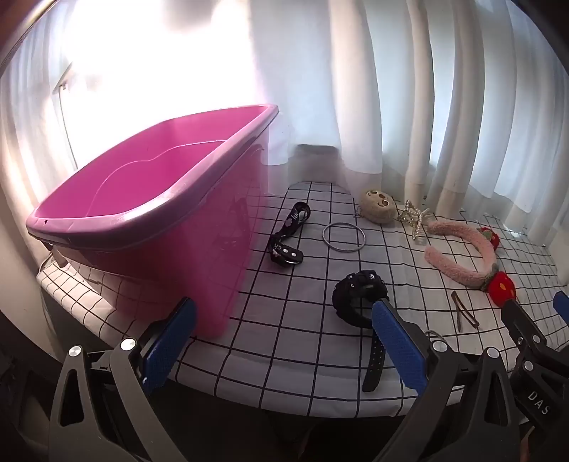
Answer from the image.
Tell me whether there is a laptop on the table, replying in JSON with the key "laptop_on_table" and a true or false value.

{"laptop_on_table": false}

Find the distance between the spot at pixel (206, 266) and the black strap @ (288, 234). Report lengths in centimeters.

20.7 cm

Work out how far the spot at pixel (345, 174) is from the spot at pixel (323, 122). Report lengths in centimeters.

12.4 cm

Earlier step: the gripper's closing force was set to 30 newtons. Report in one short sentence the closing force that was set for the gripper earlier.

The gripper's closing force was set to 30 newtons.

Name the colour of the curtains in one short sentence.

The curtains are white.

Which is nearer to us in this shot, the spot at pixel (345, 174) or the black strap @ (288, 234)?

the black strap @ (288, 234)

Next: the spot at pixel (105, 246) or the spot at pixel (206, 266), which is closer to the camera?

the spot at pixel (105, 246)

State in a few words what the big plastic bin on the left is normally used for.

Holding or storing things

